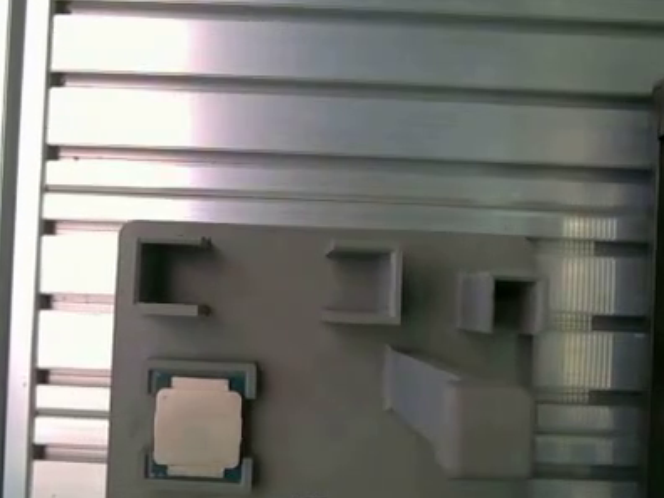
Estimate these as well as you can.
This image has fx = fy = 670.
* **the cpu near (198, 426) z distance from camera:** 322 millimetres.
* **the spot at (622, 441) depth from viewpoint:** 368 millimetres.
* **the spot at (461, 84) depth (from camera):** 369 millimetres.
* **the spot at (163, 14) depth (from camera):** 357 millimetres.
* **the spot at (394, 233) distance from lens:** 357 millimetres.
